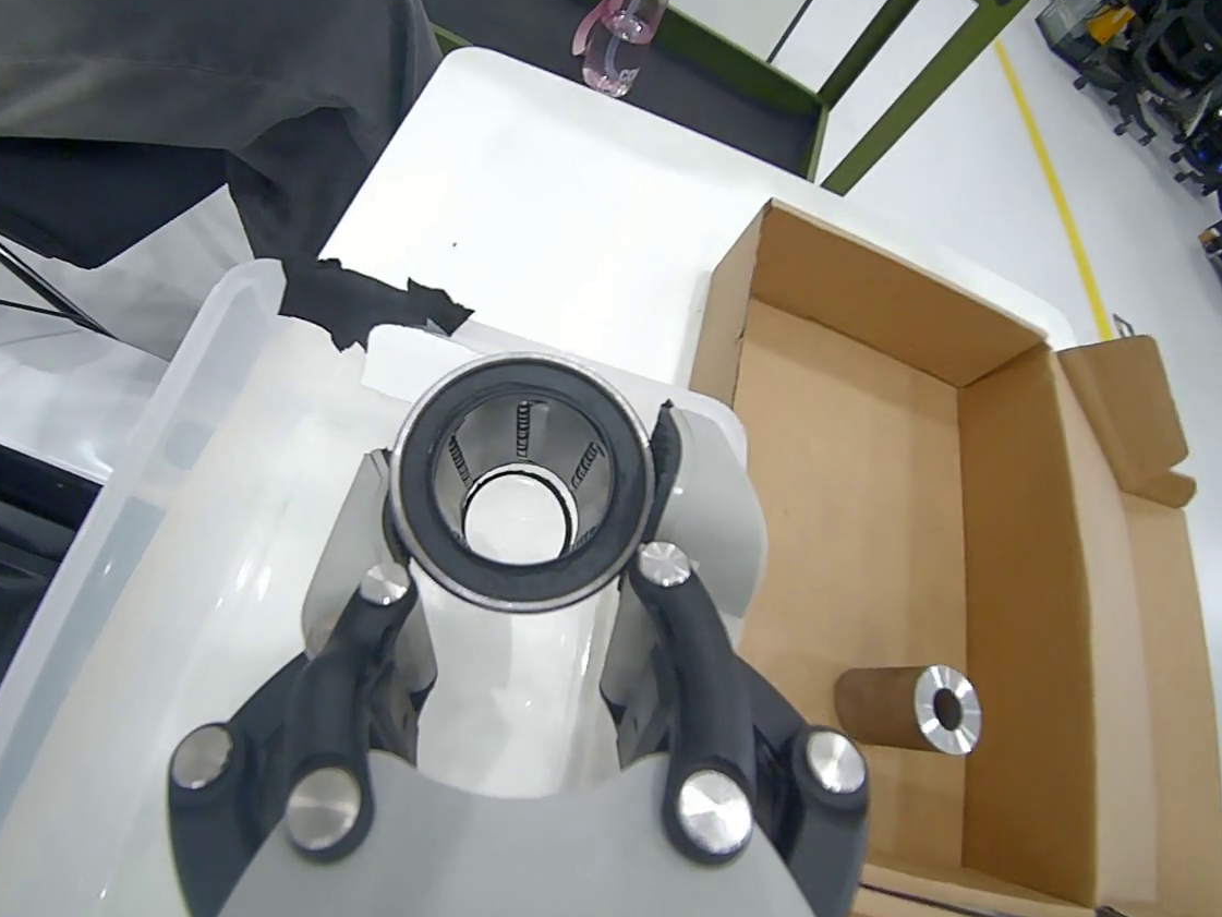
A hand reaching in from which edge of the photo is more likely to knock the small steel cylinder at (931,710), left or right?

Right

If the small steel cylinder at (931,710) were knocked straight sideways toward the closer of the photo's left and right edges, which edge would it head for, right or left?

Right

